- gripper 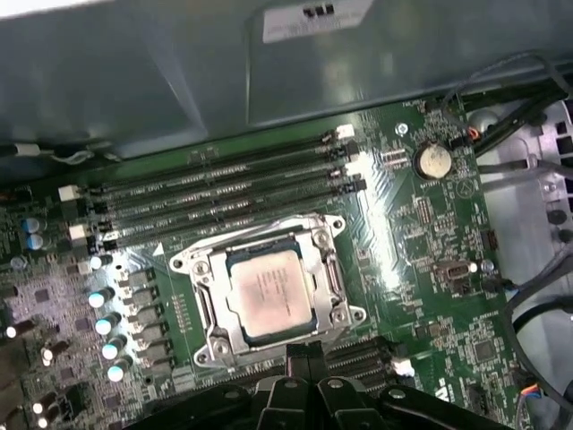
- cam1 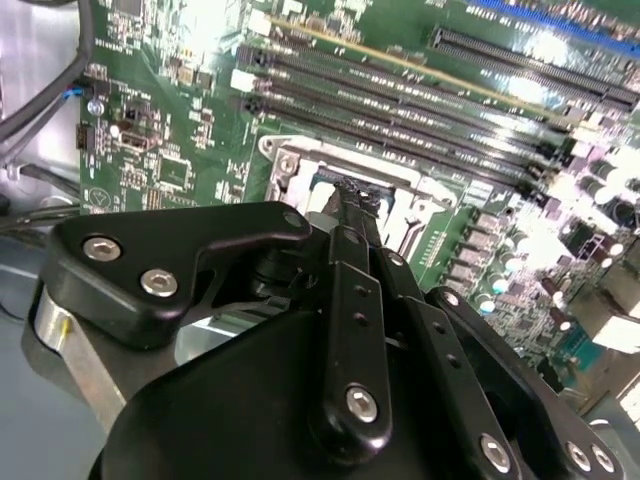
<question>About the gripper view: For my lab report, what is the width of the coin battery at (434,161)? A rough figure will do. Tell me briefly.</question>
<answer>About 2 centimeters across.</answer>
